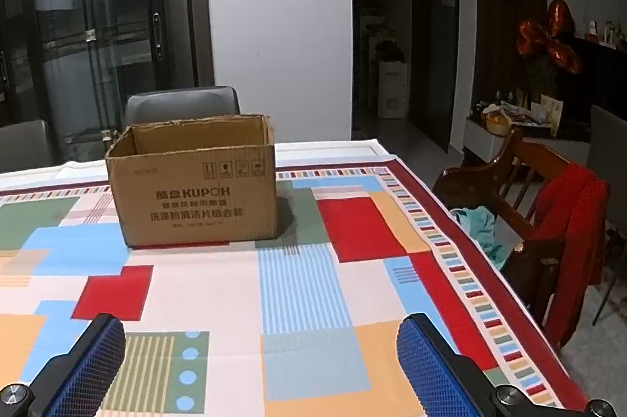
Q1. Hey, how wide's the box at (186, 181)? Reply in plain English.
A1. Edge to edge, the box at (186, 181) spans 228mm.

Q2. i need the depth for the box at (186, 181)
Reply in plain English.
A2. The camera is separated from the box at (186, 181) by 495mm.

